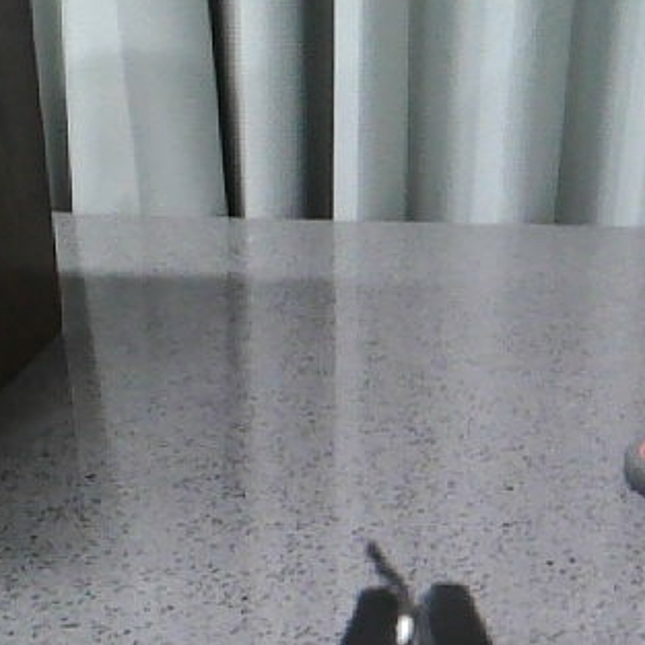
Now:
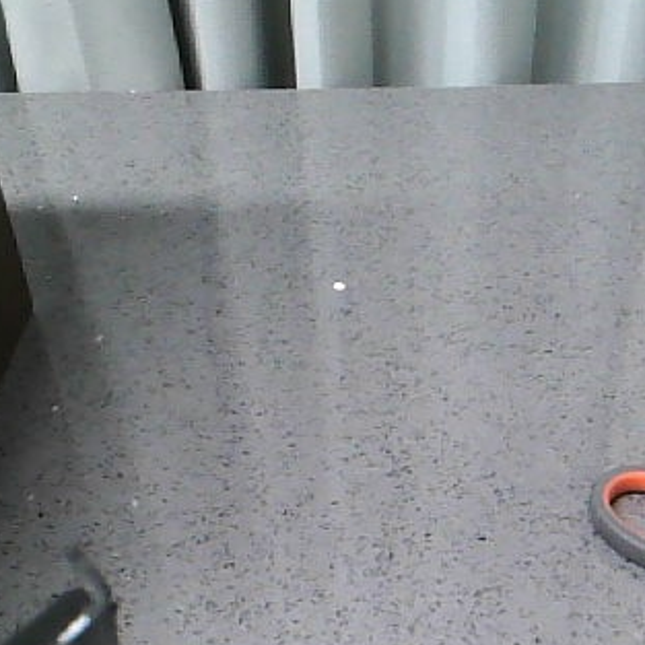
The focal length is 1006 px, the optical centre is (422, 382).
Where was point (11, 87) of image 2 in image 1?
[66, 208]
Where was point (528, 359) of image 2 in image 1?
[556, 377]
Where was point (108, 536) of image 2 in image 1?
[113, 472]
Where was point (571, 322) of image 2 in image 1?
[599, 357]
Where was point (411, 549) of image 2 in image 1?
[434, 492]
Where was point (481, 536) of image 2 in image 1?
[508, 487]
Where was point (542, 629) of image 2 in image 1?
[577, 552]
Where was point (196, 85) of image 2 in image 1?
[239, 215]
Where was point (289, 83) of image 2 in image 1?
[326, 217]
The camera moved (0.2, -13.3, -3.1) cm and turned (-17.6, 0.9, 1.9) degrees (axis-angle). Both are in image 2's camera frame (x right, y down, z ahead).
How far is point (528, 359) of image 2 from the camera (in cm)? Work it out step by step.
Same point in image 1: (556, 377)
Lens distortion: small
Without the rotation = (556, 377) rotated by (17.6, -0.9, -1.9) degrees = (541, 53)
Shift in y = 53 - 359 = -306 px
Pixels from centre = 53 - 382 = -329 px
Depth = (focal length * move down - pixels from centre * move ahead) / shift = (1006 * (-13.3) - (-329) * (-3.1)) / (-306) = (-13379.8 - 1019.9) / (-306) = -14399.7 / (-306) = 47.1 cm
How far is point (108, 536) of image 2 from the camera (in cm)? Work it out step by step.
Same point in image 1: (113, 472)
Lens distortion: small
Without the rotation = (113, 472) rotated by (17.6, -0.9, -1.9) degrees = (88, 170)
Shift in y = 170 - 536 = -366 px
Pixels from centre = 170 - 382 = -212 px
Depth = (focal length * move down - pixels from centre * move ahead) / shift = (1006 * (-13.3) - (-212) * (-3.1)) / (-366) = (-13379.8 - 657.2) / (-366) = -14037 / (-366) = 38.4 cm
